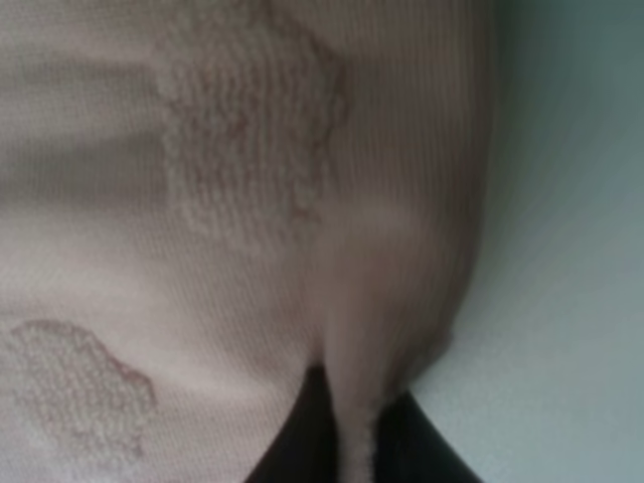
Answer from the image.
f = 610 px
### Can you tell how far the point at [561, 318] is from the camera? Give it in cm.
Somewhere near 11.0 centimetres.

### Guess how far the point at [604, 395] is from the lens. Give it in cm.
11.4 centimetres.

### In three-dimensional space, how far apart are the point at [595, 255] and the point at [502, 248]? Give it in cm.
Roughly 1.5 centimetres.

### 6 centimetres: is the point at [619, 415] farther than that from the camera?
yep

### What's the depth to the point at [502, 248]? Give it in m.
About 0.108 metres from the camera.

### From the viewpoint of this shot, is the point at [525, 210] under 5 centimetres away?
nope

